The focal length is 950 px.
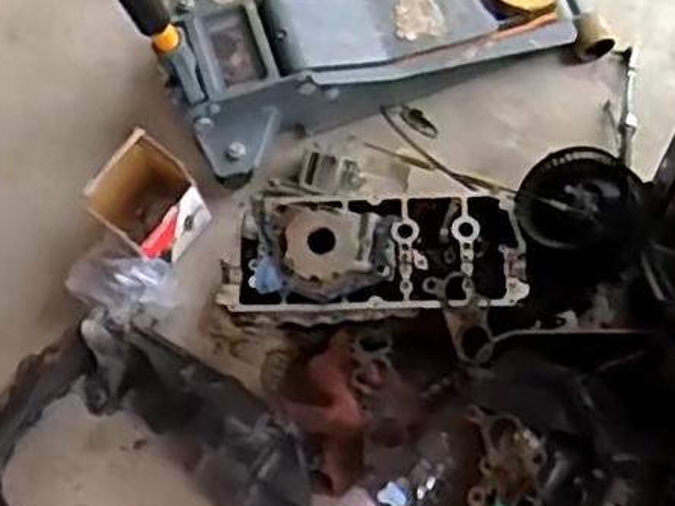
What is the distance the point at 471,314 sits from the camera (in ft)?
4.01

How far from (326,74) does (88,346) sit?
51.1 cm

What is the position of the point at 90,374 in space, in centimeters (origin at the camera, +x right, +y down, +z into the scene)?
(-32.9, 16.2, 125.7)

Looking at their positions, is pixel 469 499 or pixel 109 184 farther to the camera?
pixel 109 184

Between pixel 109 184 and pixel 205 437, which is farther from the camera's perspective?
pixel 109 184

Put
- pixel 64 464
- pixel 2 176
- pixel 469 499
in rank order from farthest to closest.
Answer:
pixel 2 176, pixel 64 464, pixel 469 499

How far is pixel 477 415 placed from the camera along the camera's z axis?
3.845 feet

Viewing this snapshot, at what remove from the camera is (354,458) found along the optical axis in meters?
1.28

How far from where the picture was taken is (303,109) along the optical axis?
1395mm

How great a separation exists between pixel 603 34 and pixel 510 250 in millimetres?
413

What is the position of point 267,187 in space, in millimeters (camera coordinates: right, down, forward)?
(-104, -98, 1404)

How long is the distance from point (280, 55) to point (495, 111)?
354 millimetres

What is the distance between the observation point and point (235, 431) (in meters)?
1.17

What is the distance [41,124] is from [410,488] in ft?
2.66

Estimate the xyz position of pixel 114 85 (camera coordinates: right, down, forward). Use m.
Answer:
(-0.361, -0.270, 1.533)

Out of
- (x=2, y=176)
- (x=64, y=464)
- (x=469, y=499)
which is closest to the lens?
(x=469, y=499)

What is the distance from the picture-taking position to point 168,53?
1.34 metres

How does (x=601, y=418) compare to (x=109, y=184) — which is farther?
(x=109, y=184)

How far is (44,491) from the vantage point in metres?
1.32

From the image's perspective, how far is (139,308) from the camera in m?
1.30

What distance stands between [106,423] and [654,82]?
0.97 meters

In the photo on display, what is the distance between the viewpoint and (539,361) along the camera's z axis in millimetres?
1188

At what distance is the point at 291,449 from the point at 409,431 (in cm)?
15.7
